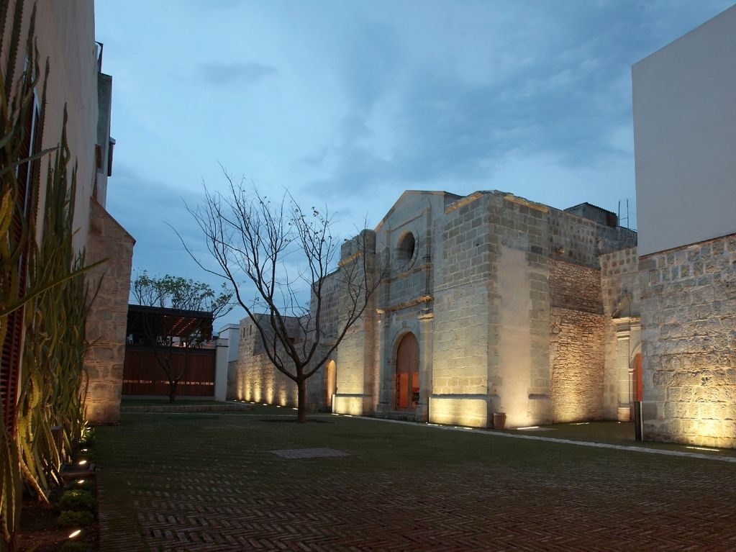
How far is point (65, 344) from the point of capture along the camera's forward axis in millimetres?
4685

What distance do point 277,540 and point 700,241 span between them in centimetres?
873

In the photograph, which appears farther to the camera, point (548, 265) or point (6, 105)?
point (548, 265)

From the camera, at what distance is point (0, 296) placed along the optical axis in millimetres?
2478

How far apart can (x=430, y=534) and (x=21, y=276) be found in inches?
106

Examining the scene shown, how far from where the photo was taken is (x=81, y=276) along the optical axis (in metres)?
5.66

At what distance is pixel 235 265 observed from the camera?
13971 mm

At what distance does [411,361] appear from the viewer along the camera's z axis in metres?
16.5

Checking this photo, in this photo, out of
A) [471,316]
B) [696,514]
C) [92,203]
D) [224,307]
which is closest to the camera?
[696,514]

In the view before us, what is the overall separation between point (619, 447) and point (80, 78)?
29.1 ft

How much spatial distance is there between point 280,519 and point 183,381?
70.9ft

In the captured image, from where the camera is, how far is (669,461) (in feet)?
22.9

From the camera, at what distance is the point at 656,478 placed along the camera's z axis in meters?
5.55

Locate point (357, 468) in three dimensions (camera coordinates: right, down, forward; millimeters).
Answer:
(-108, 1931, 5660)

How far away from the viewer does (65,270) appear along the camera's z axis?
12.7ft

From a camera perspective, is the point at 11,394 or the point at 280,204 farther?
the point at 280,204

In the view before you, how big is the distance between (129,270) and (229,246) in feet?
10.9

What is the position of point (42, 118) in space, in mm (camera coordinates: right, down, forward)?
(-1673, -809, 2903)

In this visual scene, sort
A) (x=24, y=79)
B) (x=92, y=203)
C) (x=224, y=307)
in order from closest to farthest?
(x=24, y=79)
(x=92, y=203)
(x=224, y=307)

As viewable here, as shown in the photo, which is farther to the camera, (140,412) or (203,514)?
(140,412)

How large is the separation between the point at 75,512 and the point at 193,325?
20.3 m

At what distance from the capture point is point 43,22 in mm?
3454

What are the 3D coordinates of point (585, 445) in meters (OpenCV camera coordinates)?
(3.49, 2.72, 9.05)
